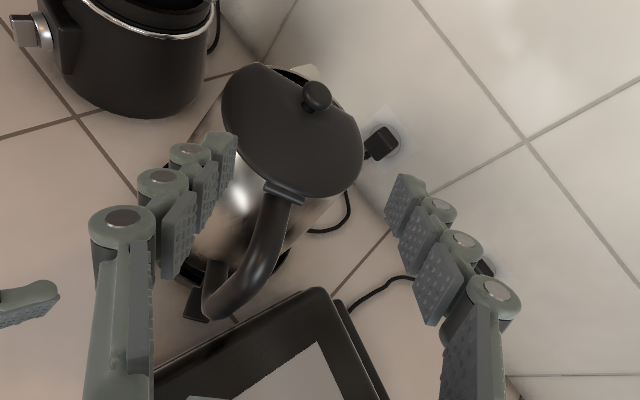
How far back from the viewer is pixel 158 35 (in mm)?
326

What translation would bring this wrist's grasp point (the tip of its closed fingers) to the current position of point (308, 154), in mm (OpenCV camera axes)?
(-6, -28, 90)

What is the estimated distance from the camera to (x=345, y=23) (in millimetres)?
441

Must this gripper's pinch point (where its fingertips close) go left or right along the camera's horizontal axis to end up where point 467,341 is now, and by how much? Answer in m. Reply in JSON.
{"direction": "right", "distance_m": 0.040}

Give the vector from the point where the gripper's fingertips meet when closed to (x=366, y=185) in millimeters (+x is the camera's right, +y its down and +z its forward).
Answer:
(78, -19, 399)

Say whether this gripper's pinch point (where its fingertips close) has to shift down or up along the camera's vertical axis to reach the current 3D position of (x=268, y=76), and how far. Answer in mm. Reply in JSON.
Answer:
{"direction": "up", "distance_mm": 88}

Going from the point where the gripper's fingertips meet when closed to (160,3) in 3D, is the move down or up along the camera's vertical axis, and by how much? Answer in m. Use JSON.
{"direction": "up", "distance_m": 0.179}

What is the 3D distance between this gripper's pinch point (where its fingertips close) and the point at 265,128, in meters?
0.098

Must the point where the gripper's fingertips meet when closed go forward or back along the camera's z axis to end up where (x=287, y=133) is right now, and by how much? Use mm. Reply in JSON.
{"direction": "forward", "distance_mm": 87}

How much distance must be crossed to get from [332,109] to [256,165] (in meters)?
0.094

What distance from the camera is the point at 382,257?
1.728 feet

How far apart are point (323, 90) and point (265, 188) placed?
8.8 cm

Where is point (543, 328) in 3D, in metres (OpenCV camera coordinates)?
(0.315, 0.181, 0.476)

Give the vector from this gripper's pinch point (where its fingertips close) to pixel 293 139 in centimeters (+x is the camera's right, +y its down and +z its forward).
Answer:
(-1.6, -3.8, 8.8)

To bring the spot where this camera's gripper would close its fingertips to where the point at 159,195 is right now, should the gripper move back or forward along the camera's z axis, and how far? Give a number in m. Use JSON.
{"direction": "back", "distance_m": 0.049}

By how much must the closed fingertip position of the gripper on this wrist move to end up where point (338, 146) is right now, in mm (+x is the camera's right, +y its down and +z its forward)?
(17, -37, 111)

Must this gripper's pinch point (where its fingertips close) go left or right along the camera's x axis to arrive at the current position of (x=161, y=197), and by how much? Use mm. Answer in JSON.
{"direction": "left", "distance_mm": 45}

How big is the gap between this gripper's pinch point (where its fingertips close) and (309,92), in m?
0.115

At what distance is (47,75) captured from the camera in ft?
1.235

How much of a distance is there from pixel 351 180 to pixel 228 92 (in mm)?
108
